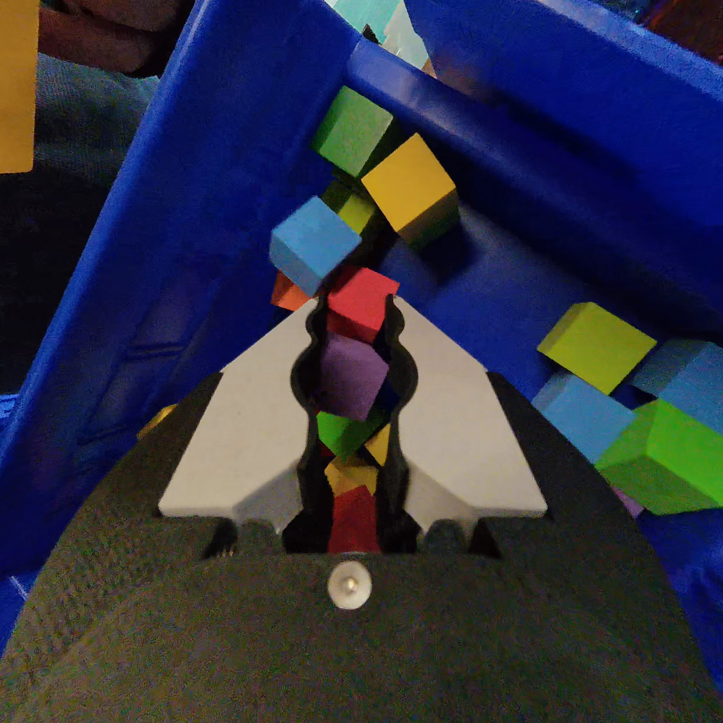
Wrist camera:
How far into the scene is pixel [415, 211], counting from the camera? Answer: 12.6 centimetres
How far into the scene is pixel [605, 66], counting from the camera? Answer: 7.0 centimetres
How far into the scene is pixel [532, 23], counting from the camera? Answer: 7.2 centimetres
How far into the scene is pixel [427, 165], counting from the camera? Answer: 12.3 centimetres
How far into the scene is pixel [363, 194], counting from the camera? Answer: 15.0 centimetres
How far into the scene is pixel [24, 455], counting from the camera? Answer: 14.1 centimetres
